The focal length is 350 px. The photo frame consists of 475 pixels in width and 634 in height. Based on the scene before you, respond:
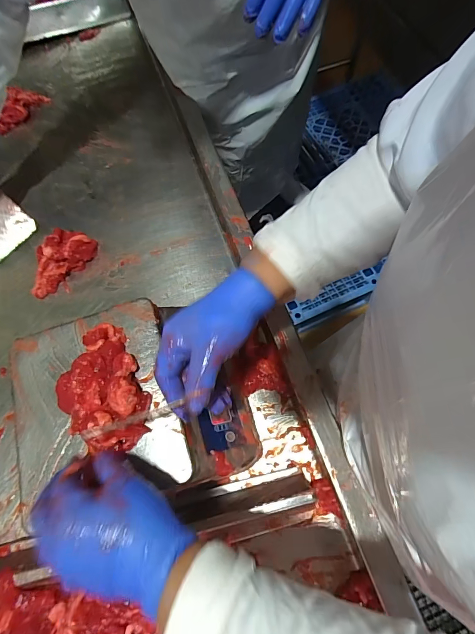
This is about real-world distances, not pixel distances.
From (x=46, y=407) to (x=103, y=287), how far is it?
0.801 feet

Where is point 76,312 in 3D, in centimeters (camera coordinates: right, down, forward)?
(-27.1, -0.8, 58.2)

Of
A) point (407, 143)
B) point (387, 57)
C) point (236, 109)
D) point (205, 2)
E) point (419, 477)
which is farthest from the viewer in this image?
point (387, 57)

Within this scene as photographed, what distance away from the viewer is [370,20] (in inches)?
45.13

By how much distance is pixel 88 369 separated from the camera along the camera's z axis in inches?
14.94

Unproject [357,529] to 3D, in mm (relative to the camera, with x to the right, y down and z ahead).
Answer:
(140, 246, 401)

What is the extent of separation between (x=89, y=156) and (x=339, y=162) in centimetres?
102.1

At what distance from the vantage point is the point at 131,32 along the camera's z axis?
2.579ft

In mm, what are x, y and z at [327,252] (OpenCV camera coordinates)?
(87, -63, 338)

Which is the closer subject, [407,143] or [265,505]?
[407,143]

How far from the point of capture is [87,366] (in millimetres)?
387

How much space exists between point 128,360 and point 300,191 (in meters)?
1.04

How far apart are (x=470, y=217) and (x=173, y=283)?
1.507 feet

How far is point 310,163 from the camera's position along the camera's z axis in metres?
1.32

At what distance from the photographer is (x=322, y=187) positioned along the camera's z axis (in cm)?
35.1

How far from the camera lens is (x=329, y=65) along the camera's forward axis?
1317 mm

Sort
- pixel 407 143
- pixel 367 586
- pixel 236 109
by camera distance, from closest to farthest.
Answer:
pixel 407 143
pixel 367 586
pixel 236 109

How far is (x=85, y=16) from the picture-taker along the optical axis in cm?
79.9

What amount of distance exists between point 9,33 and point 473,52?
577 millimetres

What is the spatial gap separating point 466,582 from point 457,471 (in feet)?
0.18

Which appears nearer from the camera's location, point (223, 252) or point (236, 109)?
point (223, 252)

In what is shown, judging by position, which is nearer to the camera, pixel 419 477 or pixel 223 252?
pixel 419 477

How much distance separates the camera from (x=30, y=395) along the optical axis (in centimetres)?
40.8
